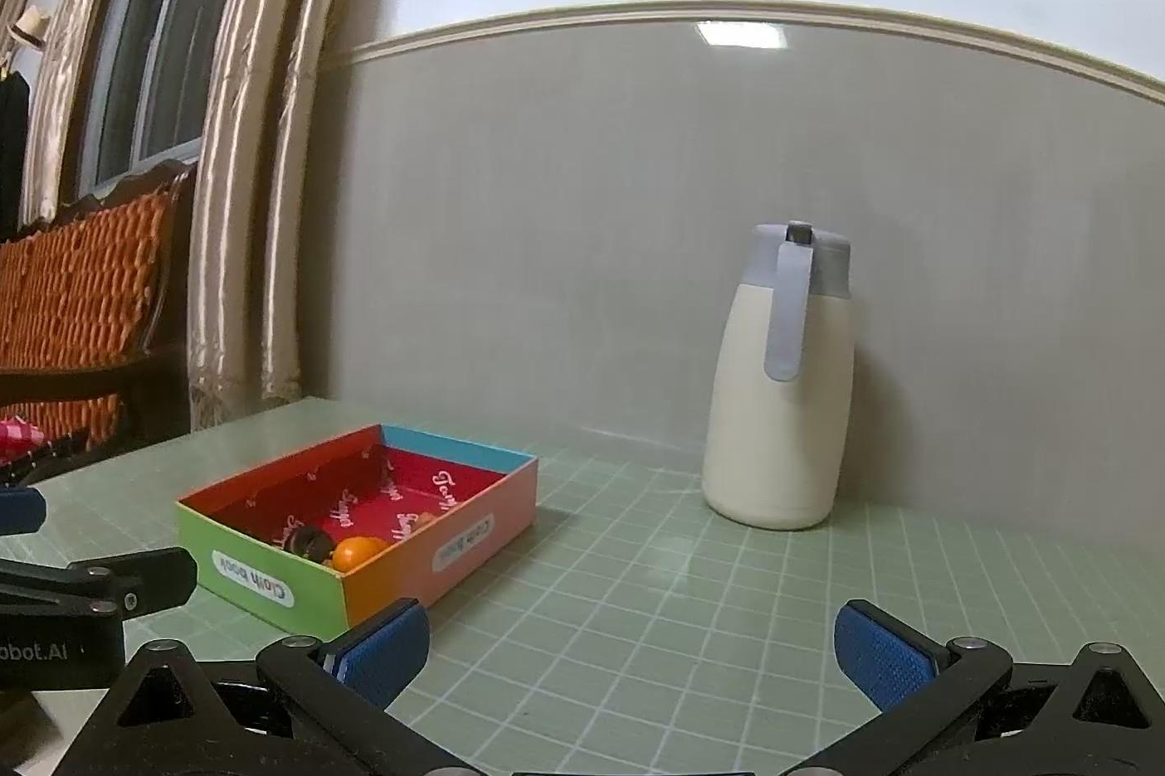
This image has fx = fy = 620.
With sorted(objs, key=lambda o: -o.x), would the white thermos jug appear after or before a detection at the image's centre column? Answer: Before.
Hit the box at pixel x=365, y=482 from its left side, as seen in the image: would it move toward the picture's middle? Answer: Yes.
